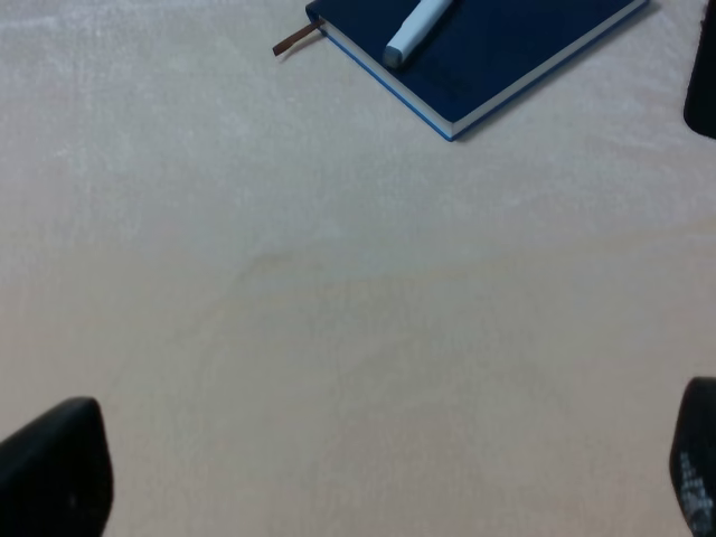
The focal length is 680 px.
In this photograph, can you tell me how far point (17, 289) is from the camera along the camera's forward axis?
38.7 centimetres

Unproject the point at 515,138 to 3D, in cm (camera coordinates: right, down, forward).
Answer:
(10.4, -8.3, 44.8)

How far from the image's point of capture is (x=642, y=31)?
0.504 metres

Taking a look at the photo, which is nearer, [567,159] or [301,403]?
[301,403]

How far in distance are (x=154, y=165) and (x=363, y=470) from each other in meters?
0.232

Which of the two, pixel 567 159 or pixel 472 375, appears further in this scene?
pixel 567 159

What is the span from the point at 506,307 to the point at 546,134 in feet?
0.441

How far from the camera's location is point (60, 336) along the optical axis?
37.1cm

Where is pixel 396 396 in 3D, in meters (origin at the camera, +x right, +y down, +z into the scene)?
(0.021, 0.069, 0.355)

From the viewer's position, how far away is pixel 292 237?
0.405m

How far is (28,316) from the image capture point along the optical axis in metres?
0.378

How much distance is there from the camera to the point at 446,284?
390mm

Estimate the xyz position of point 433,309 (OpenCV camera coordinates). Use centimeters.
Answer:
(4.3, 2.5, 38.2)

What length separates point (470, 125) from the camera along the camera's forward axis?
0.447m

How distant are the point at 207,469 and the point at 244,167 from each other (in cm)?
18.9

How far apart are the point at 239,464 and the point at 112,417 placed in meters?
0.071

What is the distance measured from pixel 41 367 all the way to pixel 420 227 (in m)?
0.223

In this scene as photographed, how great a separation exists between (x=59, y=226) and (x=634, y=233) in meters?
0.343

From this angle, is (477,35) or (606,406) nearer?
(606,406)

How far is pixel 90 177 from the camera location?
42.8cm

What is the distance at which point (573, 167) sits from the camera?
0.436m
